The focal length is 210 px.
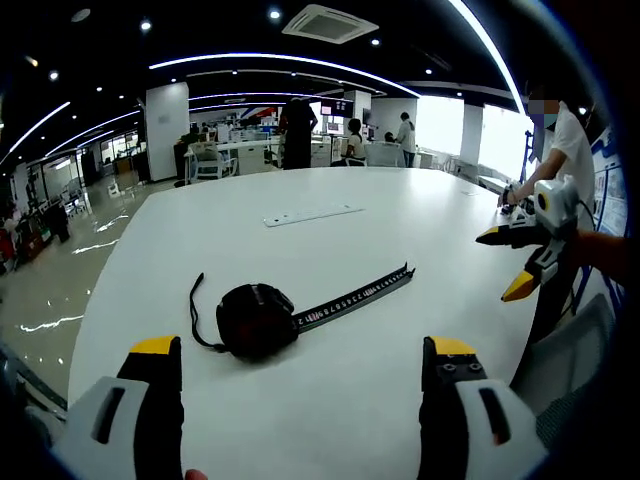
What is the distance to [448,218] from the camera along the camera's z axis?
2.061 ft

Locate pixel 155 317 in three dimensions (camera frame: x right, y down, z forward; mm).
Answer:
(-239, 117, 247)

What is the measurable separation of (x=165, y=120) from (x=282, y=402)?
5.744m

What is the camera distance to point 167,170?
13.415ft

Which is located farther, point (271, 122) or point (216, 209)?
point (271, 122)

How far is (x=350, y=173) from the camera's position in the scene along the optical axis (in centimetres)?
108.7

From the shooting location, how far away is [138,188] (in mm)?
3649

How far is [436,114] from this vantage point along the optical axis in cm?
449.5

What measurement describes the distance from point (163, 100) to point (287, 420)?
595.5 centimetres

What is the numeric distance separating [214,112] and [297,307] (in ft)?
22.277

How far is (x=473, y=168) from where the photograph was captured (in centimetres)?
411.9

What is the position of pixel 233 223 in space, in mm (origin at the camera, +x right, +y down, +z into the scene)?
(-200, -48, 524)

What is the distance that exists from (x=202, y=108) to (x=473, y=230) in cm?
684.5

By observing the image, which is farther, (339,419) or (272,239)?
(272,239)

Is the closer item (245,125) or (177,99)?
(177,99)

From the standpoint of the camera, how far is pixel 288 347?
0.780 feet

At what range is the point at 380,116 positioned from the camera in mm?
5912

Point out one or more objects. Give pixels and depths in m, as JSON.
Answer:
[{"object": "hook", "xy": [409, 271], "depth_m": 0.350}, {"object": "black round tape measure", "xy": [257, 318], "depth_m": 0.192}, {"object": "white table", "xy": [330, 241], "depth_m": 0.462}]
